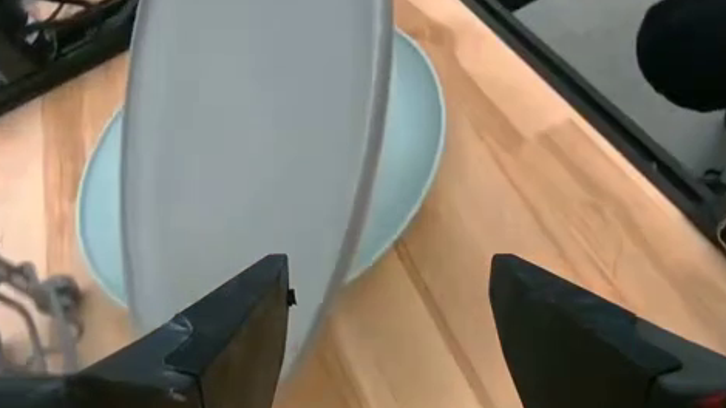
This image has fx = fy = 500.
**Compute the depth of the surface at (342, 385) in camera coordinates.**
Roughly 25.5 centimeters from the viewpoint.

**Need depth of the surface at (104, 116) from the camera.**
That's 42.3 centimeters.

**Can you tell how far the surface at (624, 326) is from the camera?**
I'd estimate 7.2 centimeters.

